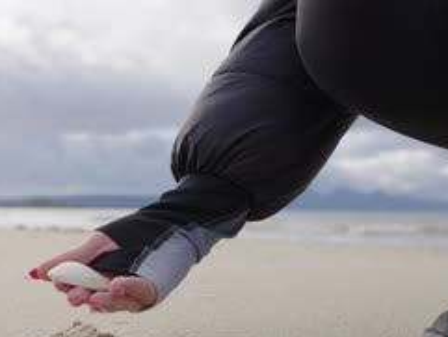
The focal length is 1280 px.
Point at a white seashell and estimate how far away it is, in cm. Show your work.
Location: (79, 276)
Opposite edges: (51, 270), (108, 283)
Size in the image = sqrt((108 - 51)^2 + (283 - 270)^2) = 58 px
Actual size: about 6.0 cm
Distance = focal length * actual size / size in the image = 1280 * 6.0 / 58 = 132.4 cm
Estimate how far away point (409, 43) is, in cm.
117.7
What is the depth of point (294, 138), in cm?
135.7
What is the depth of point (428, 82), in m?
1.193
